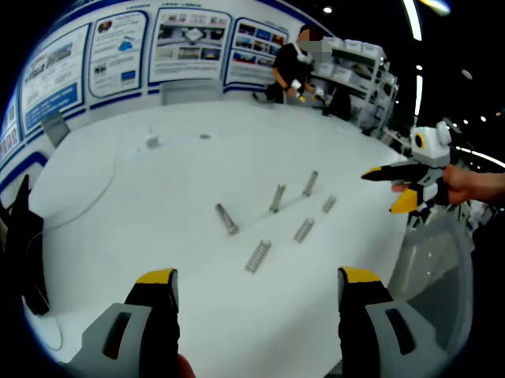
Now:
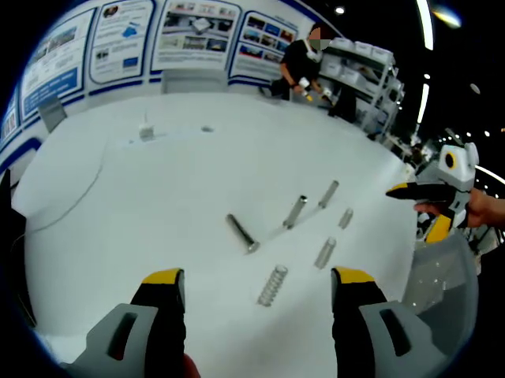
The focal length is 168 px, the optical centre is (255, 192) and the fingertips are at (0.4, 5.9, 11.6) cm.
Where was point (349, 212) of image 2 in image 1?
[332, 199]
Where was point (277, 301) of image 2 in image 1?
[261, 268]
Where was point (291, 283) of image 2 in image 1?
[274, 254]
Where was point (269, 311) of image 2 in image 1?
[255, 276]
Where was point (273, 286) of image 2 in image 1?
[258, 256]
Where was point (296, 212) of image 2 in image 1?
[277, 198]
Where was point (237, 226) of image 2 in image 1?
[223, 213]
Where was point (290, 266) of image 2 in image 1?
[274, 241]
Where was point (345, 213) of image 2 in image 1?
[328, 200]
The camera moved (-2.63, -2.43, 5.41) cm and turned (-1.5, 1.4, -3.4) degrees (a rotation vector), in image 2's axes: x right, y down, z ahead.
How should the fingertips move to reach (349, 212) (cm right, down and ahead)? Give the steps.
Match in image 1: (332, 199)
Lens distortion: too large to triangulate
Estimated depth ≈ 28.6 cm
Right of the camera ≈ 18.2 cm
Down from the camera ≈ 3.7 cm
Offset = (right, down, depth) − fingertips = (18.2, 3.7, 28.6) − (0.4, 5.9, 11.6) = (17.8, -2.2, 17.0) cm
Between the fingers? no
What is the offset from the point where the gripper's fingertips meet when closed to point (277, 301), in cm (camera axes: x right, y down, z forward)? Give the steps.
Match in image 1: (261, 268)
Lens distortion: too large to triangulate
Estimated depth ≈ 15.8 cm
Right of the camera ≈ 2.4 cm
Down from the camera ≈ 12.1 cm
Offset = (right, down, depth) − fingertips = (2.4, 12.1, 15.8) − (0.4, 5.9, 11.6) = (2.0, 6.2, 4.2) cm
Between the fingers? no
